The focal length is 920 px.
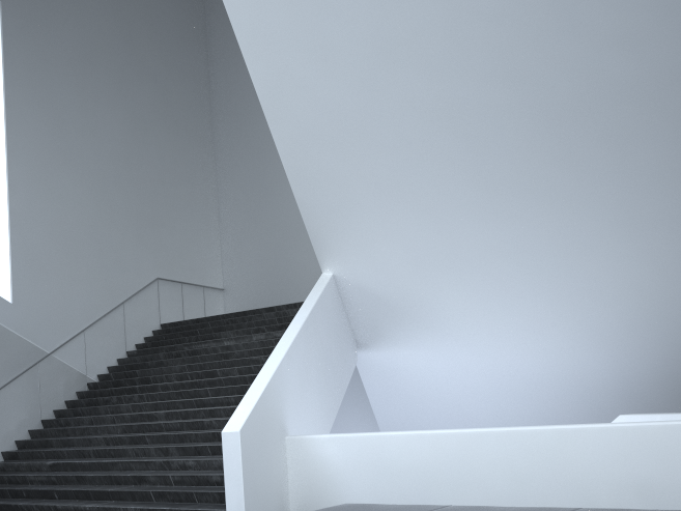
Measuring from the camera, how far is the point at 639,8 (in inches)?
371

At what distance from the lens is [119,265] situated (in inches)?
797

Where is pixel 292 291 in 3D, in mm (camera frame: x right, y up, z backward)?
(-1218, -926, -23356)

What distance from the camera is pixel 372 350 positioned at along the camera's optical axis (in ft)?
57.6

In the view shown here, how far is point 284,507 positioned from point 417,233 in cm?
467

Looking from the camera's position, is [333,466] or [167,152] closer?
[333,466]

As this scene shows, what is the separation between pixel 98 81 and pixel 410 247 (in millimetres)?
9653

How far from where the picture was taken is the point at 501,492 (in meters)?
10.1

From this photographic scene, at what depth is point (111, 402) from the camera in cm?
1698

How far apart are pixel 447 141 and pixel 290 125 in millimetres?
2536

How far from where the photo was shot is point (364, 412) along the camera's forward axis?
71.4 ft

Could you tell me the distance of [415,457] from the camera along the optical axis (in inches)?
426

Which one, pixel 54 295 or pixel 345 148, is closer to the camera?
pixel 345 148

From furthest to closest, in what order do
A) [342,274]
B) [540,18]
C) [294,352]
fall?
[342,274], [294,352], [540,18]

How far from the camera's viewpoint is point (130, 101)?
21.6 metres

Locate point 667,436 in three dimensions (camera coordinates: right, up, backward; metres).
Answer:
(3.20, -1.79, -9.16)

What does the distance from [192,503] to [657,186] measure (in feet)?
22.6

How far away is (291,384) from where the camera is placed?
1264cm

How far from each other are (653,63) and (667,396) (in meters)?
6.16

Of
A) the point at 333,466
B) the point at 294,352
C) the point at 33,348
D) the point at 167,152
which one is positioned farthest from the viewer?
the point at 167,152

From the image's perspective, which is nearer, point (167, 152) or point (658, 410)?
point (658, 410)

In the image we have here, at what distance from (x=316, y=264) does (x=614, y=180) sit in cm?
1235

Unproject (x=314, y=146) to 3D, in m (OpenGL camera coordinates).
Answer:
(-0.39, 1.60, -13.61)
